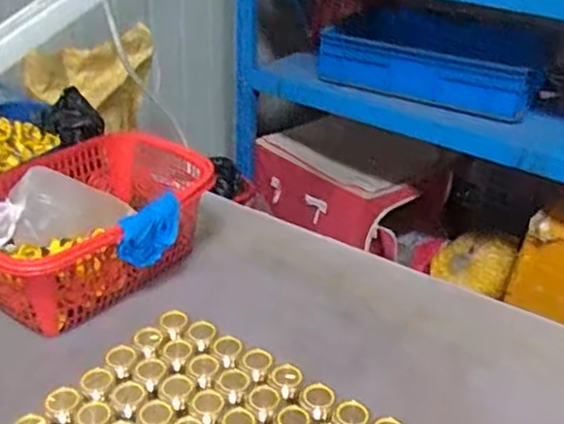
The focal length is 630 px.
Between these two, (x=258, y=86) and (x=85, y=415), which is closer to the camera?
(x=85, y=415)

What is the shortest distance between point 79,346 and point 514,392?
17.38 inches

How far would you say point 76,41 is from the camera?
1211 mm

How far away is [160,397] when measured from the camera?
0.526m

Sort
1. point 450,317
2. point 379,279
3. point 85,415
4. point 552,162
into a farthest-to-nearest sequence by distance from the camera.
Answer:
point 552,162 → point 379,279 → point 450,317 → point 85,415

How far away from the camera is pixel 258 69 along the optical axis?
1.571 m

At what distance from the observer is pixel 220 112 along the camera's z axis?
1.698m

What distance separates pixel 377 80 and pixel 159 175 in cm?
83.9

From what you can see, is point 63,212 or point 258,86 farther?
point 258,86

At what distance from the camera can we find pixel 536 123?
153.3cm

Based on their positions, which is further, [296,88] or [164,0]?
[296,88]

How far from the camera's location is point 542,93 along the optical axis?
4.869 feet

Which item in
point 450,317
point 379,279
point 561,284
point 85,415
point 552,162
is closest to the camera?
point 85,415

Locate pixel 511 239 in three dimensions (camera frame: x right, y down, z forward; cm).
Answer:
(57.6, 6.9, 158.5)

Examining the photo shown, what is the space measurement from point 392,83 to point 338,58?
0.475 ft

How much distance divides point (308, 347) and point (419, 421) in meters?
0.126

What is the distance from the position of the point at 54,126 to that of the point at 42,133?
1.69 inches

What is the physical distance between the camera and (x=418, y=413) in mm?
559

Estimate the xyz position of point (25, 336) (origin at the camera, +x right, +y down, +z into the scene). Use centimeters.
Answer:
(-26.5, 12.9, 65.1)

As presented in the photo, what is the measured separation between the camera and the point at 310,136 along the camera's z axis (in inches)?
74.11

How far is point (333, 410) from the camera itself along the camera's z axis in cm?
52.0

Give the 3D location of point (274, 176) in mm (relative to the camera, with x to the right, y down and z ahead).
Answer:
(-21, -95, 1693)

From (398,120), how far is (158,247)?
1062 millimetres
